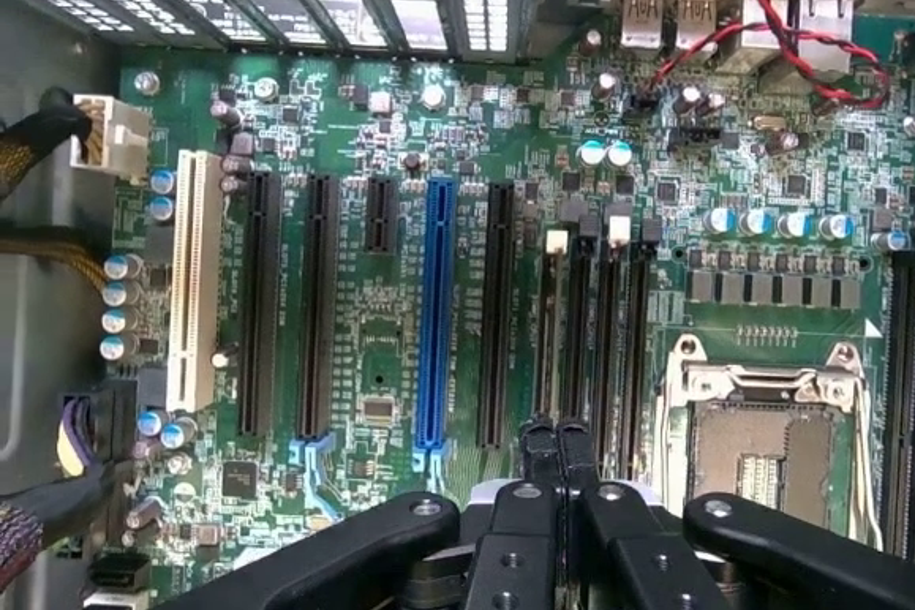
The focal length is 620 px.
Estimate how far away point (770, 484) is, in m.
0.22
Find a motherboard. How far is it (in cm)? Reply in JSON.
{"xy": [384, 259], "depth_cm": 21.7}
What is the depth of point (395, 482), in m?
0.22
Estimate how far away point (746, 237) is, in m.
0.22
